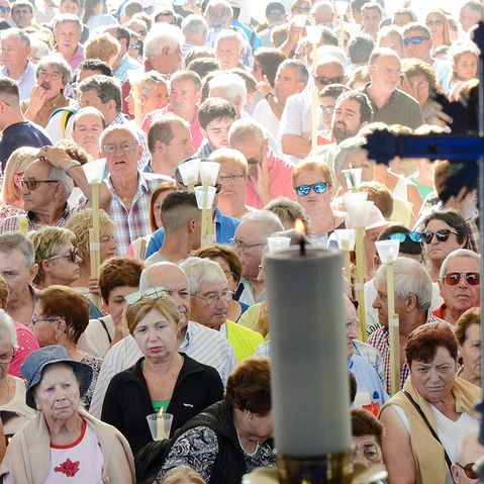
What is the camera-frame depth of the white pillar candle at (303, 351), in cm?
384.3
